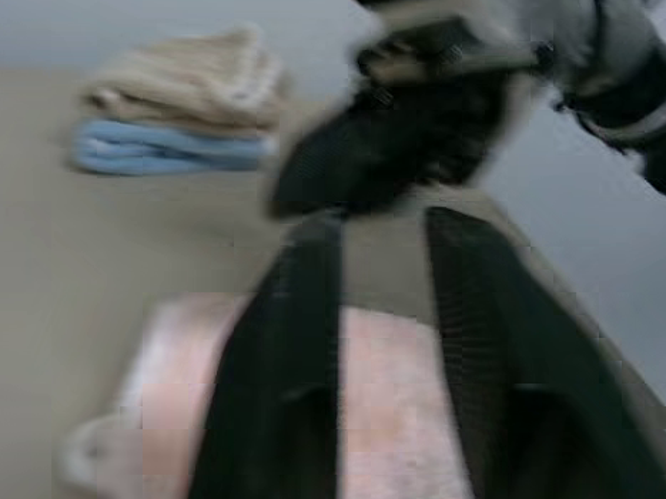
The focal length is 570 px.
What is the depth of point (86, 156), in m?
0.401
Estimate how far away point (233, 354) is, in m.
0.066
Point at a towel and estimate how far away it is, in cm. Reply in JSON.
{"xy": [107, 146], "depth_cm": 40.4}
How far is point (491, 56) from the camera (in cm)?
21.7
